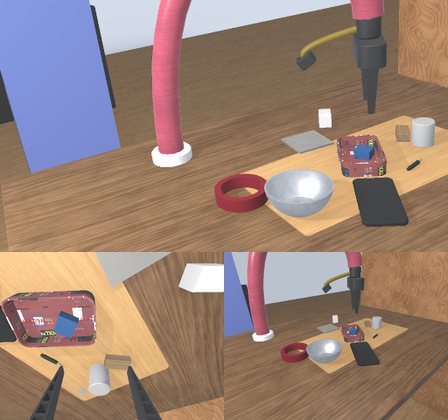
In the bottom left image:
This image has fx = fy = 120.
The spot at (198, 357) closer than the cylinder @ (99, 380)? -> nope
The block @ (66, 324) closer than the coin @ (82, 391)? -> yep
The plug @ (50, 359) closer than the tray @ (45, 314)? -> nope
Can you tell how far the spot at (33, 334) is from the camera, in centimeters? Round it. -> The depth is 20 centimeters.
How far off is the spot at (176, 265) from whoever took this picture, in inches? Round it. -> Close to 7 inches.
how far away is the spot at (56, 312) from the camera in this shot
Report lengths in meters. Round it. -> 0.19 meters from the camera.
